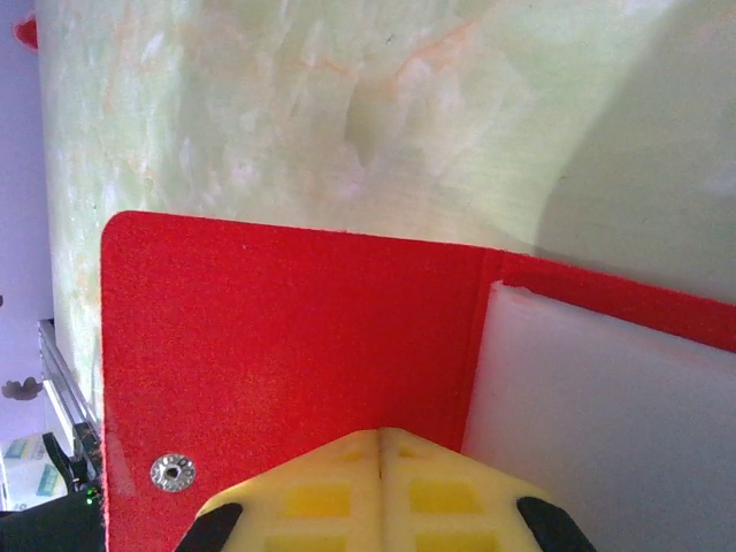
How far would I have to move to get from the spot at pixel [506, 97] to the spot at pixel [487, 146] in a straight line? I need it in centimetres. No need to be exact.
1 centimetre
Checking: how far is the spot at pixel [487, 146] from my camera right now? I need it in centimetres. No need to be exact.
9 centimetres
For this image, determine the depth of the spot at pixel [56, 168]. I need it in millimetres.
393 millimetres
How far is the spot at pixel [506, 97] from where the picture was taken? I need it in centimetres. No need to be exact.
8 centimetres
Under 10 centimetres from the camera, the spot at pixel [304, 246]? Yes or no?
Yes
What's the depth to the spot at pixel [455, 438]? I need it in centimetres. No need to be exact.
9 centimetres
